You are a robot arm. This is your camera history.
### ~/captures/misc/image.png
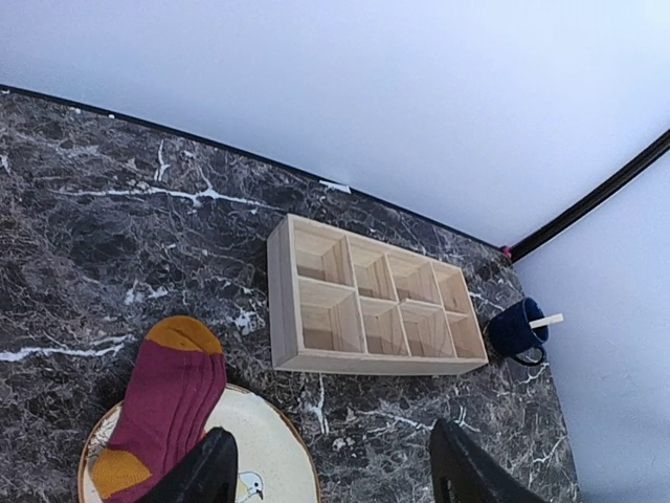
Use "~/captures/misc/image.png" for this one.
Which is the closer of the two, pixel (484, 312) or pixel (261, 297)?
It's pixel (261, 297).
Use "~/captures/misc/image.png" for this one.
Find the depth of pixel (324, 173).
The depth is 57.6 centimetres.
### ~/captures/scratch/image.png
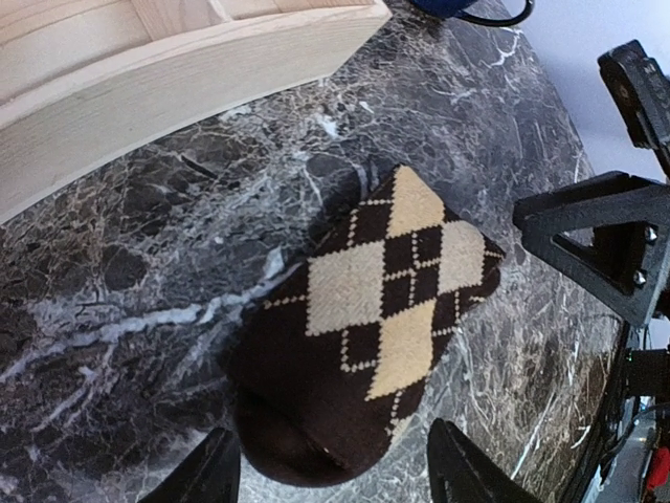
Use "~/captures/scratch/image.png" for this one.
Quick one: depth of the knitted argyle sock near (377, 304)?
About 14.5 centimetres.
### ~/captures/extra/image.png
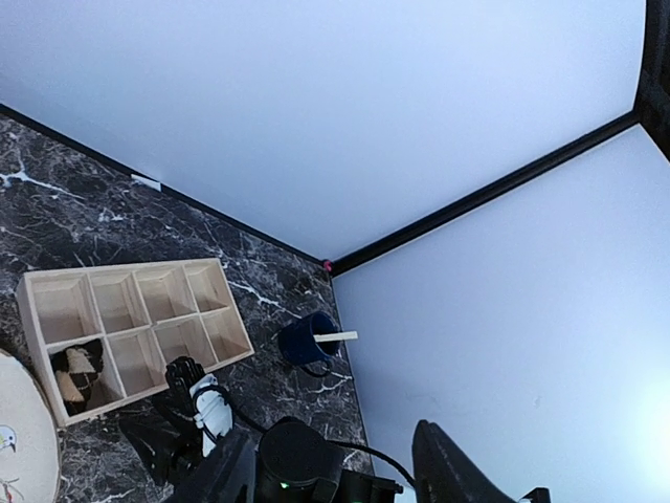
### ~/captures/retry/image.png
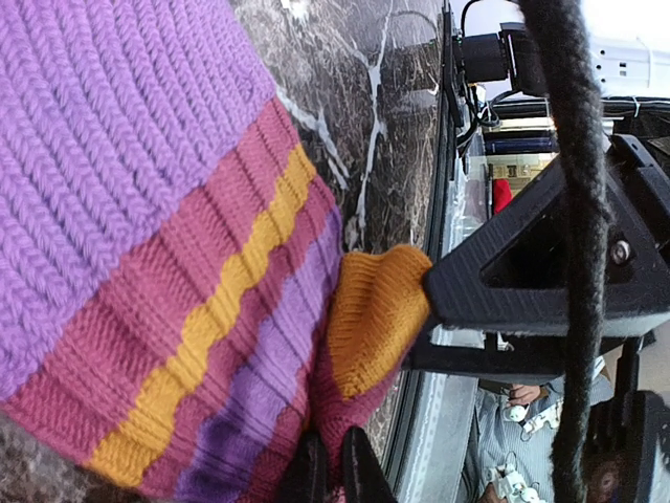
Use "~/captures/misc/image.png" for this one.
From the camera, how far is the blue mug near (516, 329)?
55.0 centimetres, roughly.
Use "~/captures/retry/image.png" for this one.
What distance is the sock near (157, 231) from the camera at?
Estimated at 4.9 centimetres.
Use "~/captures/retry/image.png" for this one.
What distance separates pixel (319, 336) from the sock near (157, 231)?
Just about 5.9 centimetres.
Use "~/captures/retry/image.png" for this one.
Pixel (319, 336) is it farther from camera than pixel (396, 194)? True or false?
False.
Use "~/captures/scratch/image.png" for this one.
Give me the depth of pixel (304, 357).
It's roughly 12.6 centimetres from the lens.
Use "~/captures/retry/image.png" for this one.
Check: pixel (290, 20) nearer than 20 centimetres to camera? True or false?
True.
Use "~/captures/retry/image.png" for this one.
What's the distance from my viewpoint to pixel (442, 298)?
The depth is 9.1 centimetres.
